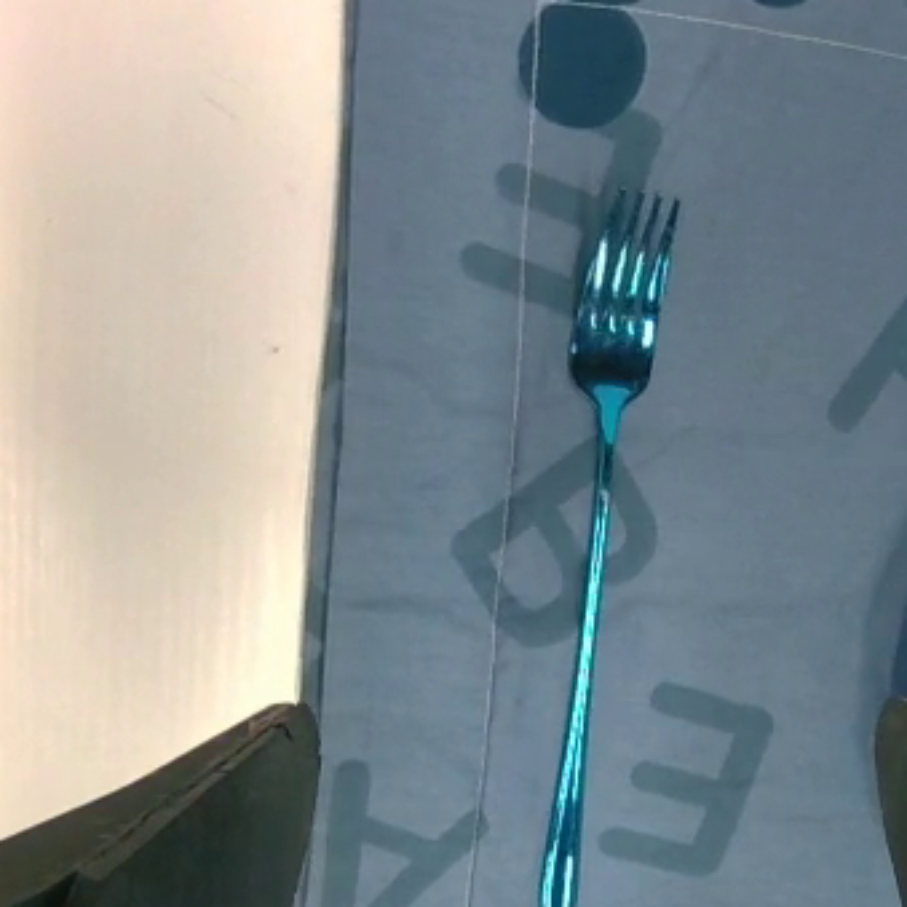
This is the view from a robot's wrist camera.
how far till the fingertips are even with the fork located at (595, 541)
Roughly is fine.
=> It's 124 mm.
